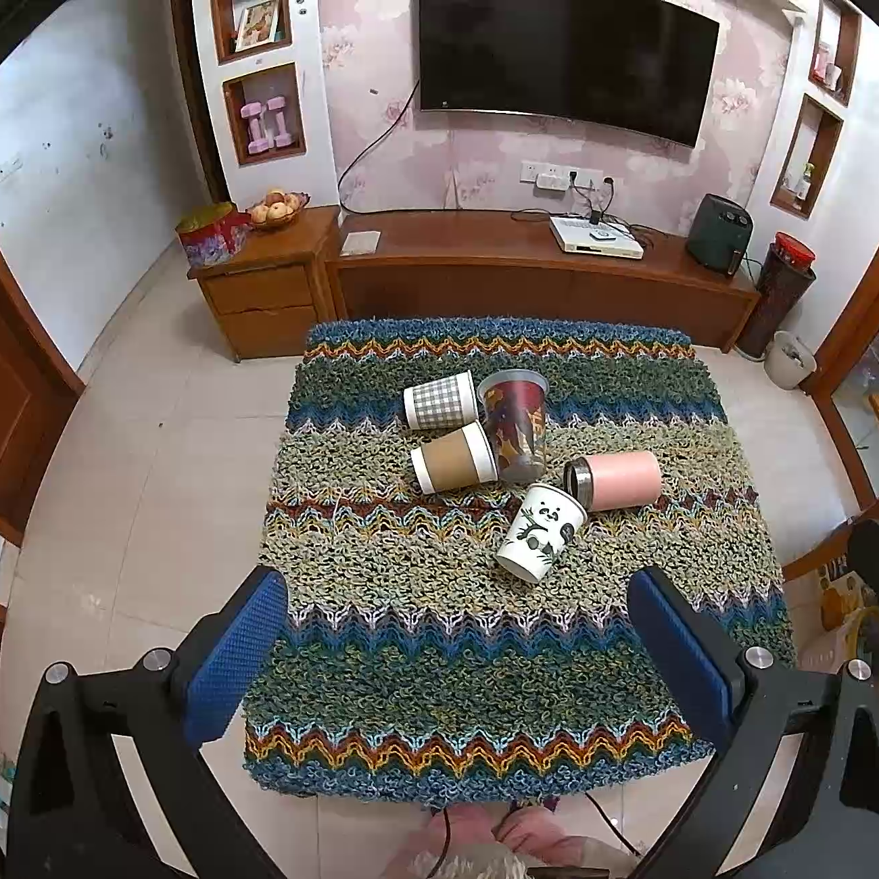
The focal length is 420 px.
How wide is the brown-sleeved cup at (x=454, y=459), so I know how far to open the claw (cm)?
8.2cm
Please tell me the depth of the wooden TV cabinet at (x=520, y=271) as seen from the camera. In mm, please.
About 1320mm.
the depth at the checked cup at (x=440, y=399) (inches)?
The checked cup at (x=440, y=399) sits about 19.2in away.
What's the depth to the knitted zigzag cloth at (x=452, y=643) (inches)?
The depth is 15.4in.
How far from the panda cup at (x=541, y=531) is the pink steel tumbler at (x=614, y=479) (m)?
Roughly 0.107m.
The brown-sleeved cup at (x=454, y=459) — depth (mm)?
Depth: 441mm.
